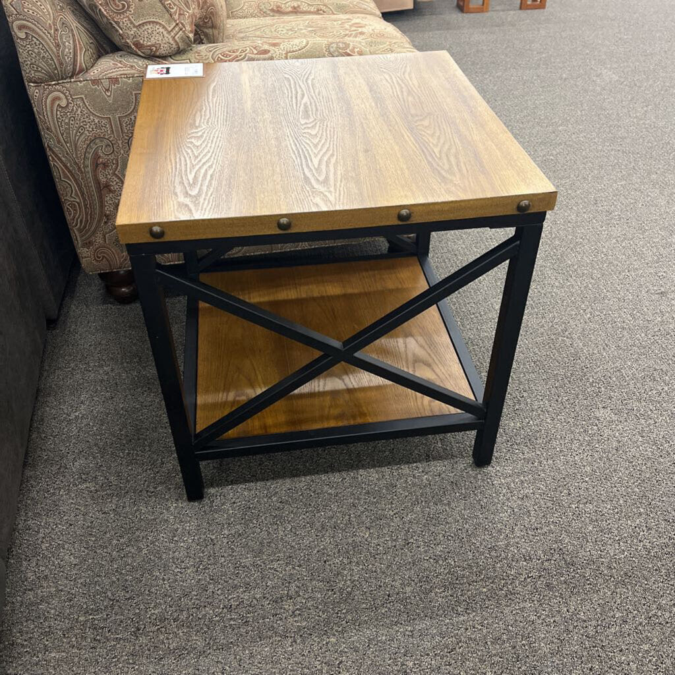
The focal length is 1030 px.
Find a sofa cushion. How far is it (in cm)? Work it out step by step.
Position in the image: (308, 38)
Opposite edges: (176, 57), (403, 34)
Span in the image = sqrt((403 - 176)^2 + (57 - 34)^2) = 228 px
Real span: about 49.0 cm
Distance from the camera = focal length * real span / span in the image = 1030 * 49.0 / 228 = 221.4 cm
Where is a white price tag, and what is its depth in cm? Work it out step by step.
Position in the image: (174, 71)
Opposite edges: (145, 72), (203, 69)
Span in the image = sqrt((203 - 145)^2 + (72 - 69)^2) = 58 px
Real span: about 10.4 cm
Distance from the camera = focal length * real span / span in the image = 1030 * 10.4 / 58 = 184.7 cm
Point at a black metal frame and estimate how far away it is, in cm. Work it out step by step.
Position in the image: (326, 344)
Opposite edges: (153, 358), (522, 317)
Span in the image = sqrt((522 - 153)^2 + (358 - 317)^2) = 371 px
Real span: about 57.6 cm
Distance from the camera = focal length * real span / span in the image = 1030 * 57.6 / 371 = 159.9 cm
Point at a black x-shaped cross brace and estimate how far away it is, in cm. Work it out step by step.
Position in the image: (339, 347)
Opposite edges: (163, 285), (517, 250)
Span in the image = sqrt((517 - 163)^2 + (285 - 250)^2) = 356 px
Real span: about 54.3 cm
Distance from the camera = focal length * real span / span in the image = 1030 * 54.3 / 356 = 157.1 cm
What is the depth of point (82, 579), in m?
1.64
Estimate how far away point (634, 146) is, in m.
2.83
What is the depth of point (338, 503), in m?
1.74
